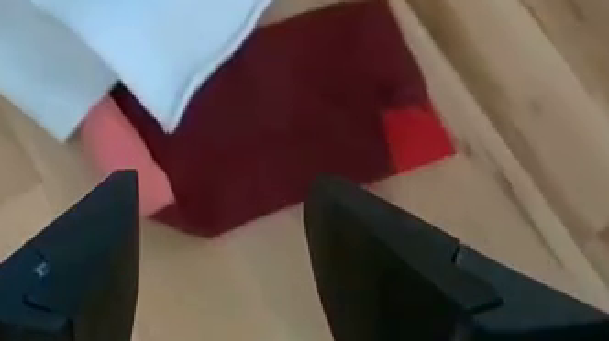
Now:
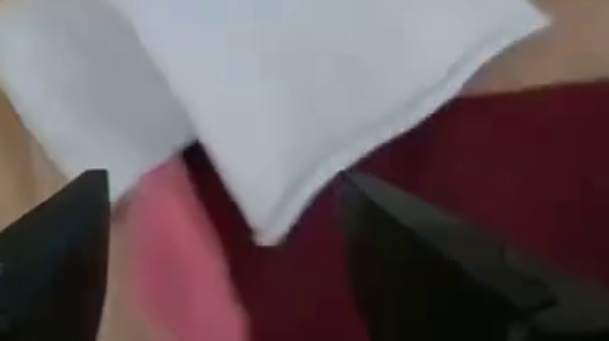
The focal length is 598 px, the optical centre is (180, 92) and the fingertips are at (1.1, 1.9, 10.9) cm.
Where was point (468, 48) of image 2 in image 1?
[254, 1]
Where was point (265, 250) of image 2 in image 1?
[170, 135]
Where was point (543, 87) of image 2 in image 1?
[296, 16]
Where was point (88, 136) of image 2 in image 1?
[45, 92]
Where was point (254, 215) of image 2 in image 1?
[160, 117]
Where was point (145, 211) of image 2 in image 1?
[94, 131]
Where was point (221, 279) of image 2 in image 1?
[148, 157]
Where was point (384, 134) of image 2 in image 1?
[220, 58]
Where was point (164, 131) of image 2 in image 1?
[93, 80]
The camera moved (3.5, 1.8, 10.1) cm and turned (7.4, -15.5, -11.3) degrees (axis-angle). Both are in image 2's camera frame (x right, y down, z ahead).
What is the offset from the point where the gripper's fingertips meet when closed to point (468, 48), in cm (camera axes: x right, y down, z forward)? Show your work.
Match in image 1: (254, 1)
Lens distortion: small
With the camera's turn undone = (254, 1) rotated by (-7.4, 15.5, 11.3) degrees = (436, 109)
Parallax in y = 109 − 48 = 61 px
Pixels from centre = 109 − 92 = 17 px
Depth = (focal length × move down − pixels from centre × move ahead) ÷ parallax = (598 × 1.8 − 17 × 10.1) ÷ 61 = (1076.4 − 171.7) ÷ 61 = 904.7 ÷ 61 = 14.8 cm
Right of the camera = (x − centre x) × depth ÷ focal length = (468 − 180) × 14.8 ÷ 598 = 7.1 cm
Down from the camera = (y − centre y) × depth ÷ focal length = (48 − 92) × 14.8 ÷ 598 = -1.1 cm
From the fingertips = (right, down, depth) − fingertips = (7.1, -1.1, 14.8) − (1.1, 1.9, 10.9) = (6.0, -3.0, 3.9) cm
Between the fingers? no
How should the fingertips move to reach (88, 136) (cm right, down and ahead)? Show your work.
Match in image 1: (45, 92)
Lens distortion: small
With the camera's turn undone = (45, 92) rotated by (-7.4, 15.5, 11.3) degrees = (203, 158)
Parallax in x = 203 − 88 = 115 px
Pixels from centre = 203 − 180 = 23 px
Depth = (focal length × move right − pixels from centre × move ahead) ÷ parallax = (598 × 3.5 − 23 × 10.1) ÷ 115 = (2093 − 232.3) ÷ 115 = 1860.7 ÷ 115 = 16.2 cm
Right of the camera = (x − centre x) × depth ÷ focal length = (88 − 180) × 16.2 ÷ 598 = -2.5 cm
Down from the camera = (y − centre y) × depth ÷ focal length = (136 − 92) × 16.2 ÷ 598 = 1.2 cm
From the fingertips = (right, down, depth) − fingertips = (-2.5, 1.2, 16.2) − (1.1, 1.9, 10.9) = (-3.6, -0.7, 5.3) cm
Between the fingers? no
